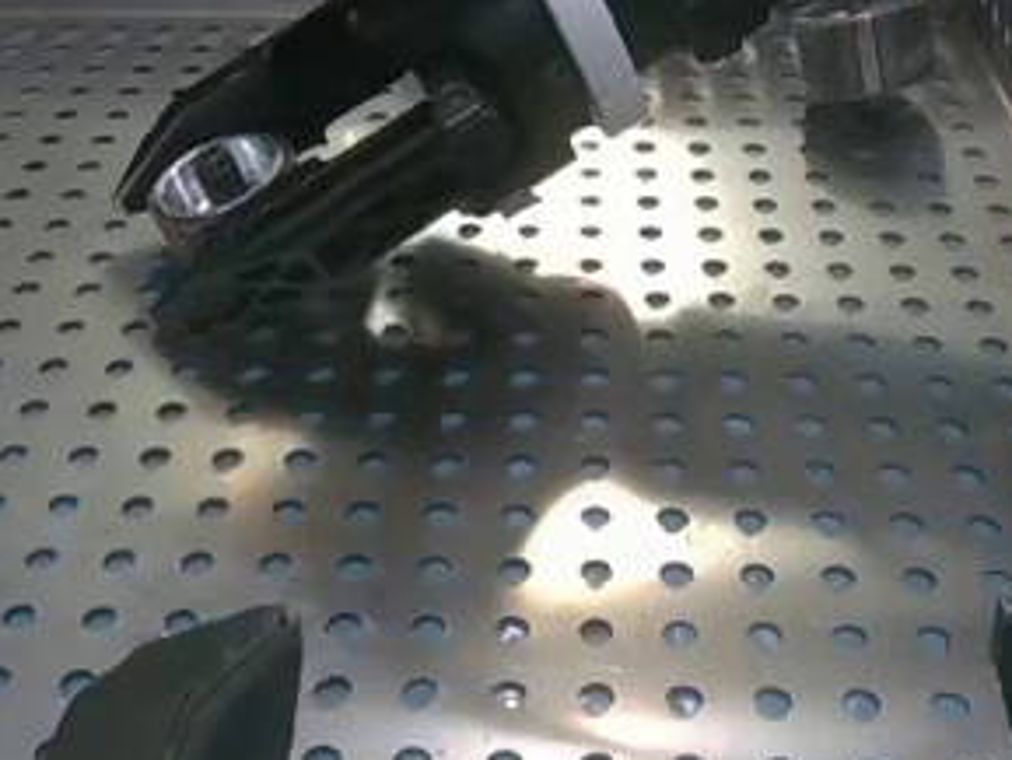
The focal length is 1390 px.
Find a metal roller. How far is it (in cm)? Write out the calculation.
Pixel: (208, 176)
Endpoints: (159, 227), (265, 135)
Size in pixels = sqrt((265 - 159)^2 + (227 - 135)^2) = 140 px
Physical size: about 3.2 cm
Depth = focal length * physical size / size in pixels = 1390 * 3.2 / 140 = 31.8 cm
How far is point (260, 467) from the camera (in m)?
0.278
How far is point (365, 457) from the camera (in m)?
0.281
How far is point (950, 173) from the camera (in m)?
0.363
